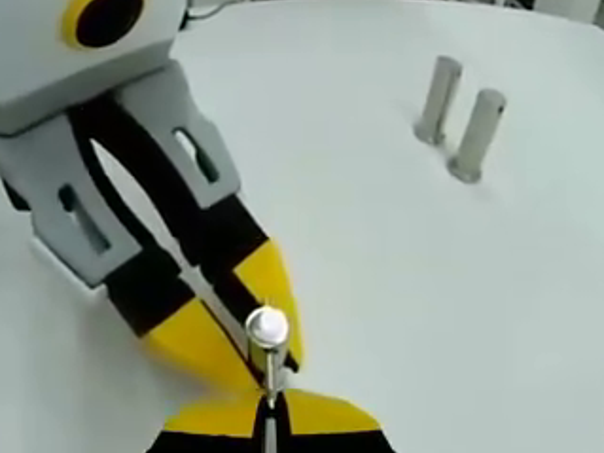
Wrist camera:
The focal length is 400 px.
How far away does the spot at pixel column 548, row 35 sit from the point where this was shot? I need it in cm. 54.6 centimetres
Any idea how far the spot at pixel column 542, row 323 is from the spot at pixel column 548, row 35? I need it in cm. 59.8 centimetres
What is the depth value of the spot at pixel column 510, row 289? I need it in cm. 20.7 centimetres
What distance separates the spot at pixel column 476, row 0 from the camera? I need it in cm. 172.0 centimetres
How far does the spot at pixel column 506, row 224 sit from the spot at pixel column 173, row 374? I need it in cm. 21.6 centimetres
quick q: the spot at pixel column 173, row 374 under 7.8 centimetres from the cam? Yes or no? No
